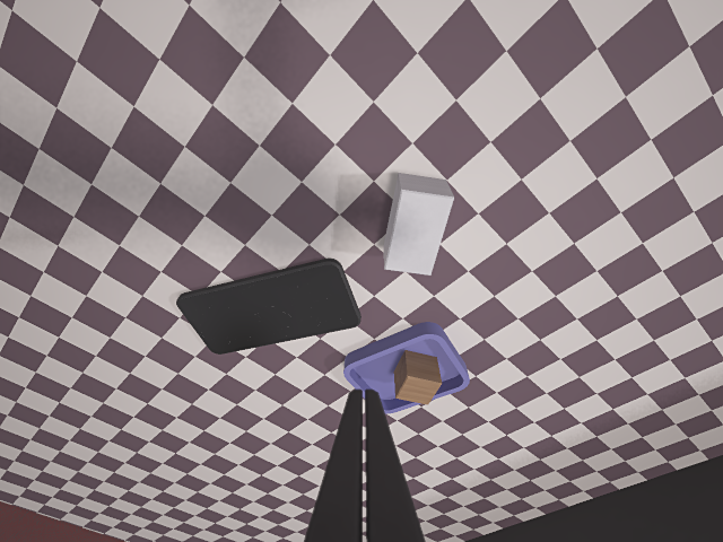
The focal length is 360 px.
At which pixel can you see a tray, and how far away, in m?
[386,365], 0.355 m

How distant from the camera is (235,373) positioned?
0.373m

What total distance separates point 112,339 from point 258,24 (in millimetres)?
313

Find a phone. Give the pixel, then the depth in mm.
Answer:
[272,307], 311 mm

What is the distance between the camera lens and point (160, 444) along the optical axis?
1.484ft

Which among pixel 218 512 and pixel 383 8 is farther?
pixel 218 512

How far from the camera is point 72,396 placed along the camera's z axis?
0.403 meters

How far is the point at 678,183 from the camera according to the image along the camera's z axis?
248 mm

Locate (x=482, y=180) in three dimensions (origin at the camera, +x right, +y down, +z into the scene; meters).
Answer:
(0.085, -0.063, 0.251)

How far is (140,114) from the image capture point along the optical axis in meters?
0.234

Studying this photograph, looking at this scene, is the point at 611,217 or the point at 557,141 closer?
the point at 557,141

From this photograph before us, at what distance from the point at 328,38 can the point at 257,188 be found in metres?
0.106

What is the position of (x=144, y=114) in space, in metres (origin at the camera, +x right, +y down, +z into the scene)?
(-0.141, -0.102, 0.234)

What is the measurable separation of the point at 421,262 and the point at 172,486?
1.683 feet

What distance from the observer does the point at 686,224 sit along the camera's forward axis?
0.265 meters

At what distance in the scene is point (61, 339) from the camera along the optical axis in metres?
0.352

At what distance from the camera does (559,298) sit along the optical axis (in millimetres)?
307

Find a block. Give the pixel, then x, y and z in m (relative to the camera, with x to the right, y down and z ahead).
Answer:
[416,224], at (0.036, -0.031, 0.235)

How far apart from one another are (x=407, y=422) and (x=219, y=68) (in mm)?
380

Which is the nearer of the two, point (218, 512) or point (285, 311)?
point (285, 311)
